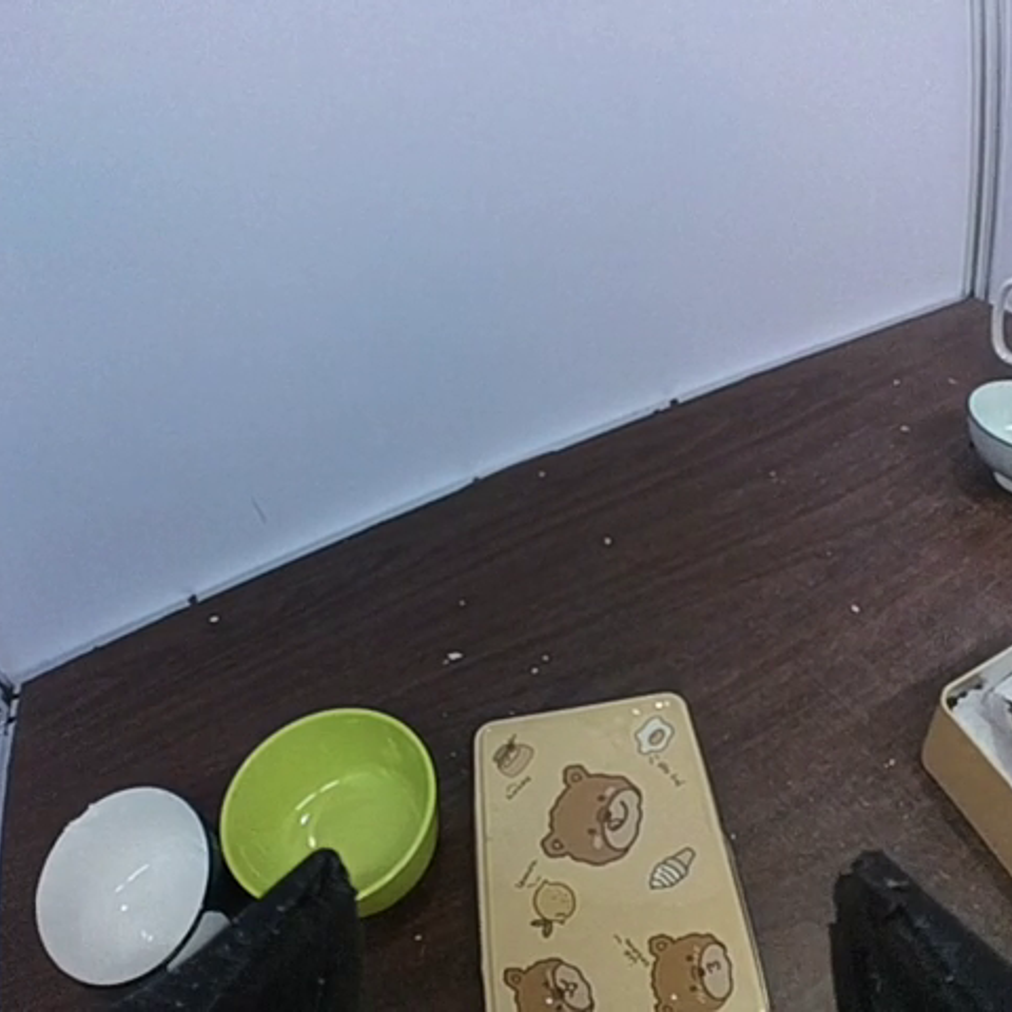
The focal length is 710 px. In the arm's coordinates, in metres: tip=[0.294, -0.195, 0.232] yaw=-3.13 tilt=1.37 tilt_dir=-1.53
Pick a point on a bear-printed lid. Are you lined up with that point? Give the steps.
Bear-printed lid: at (610, 901)
Where the gripper would land if it went straight down: below the image
Gap right in the image ≈ -0.025 m
Gap up in the image ≈ 0.091 m
Image right, in the arm's axes = (cos(yaw), sin(yaw)) = (cos(-3.13), sin(-3.13)) = (-1.000, -0.012)
Image up, in the arm's axes = (-sin(yaw), cos(yaw)) = (0.012, -1.000)
Move = gap right · image right + gap up · image up = -0.025 · (-1.000, -0.012) + 0.091 · (0.012, -1.000) = (0.026, -0.091) m
New position = tip + move = (0.294, -0.195) + (0.026, -0.091) = (0.320, -0.286) m
Length of the move = √(0.026² + (-0.091)²) = 0.095 m
Lined up (within 0.02 m)? 0.095 ≥ 0.02, so no
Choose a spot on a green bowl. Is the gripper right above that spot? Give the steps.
Green bowl: at (340, 781)
Where the gripper would land if it went straight down: below the image
Gap right in the image ≈ -0.169 m
Gap up in the image ≈ 0.157 m
Image right, in the arm's axes = (cos(yaw), sin(yaw)) = (cos(-3.13), sin(-3.13)) = (-1.000, -0.012)
Image up, in the arm's axes = (-sin(yaw), cos(yaw)) = (0.012, -1.000)
Move = gap right · image right + gap up · image up = -0.169 · (-1.000, -0.012) + 0.157 · (0.012, -1.000) = (0.171, -0.155) m
New position = tip + move = (0.294, -0.195) + (0.171, -0.155) = (0.465, -0.350) m
Length of the move = √(0.171² + (-0.155)²) = 0.231 m
Lined up (within 0.02 m)? 0.231 ≥ 0.02, so no
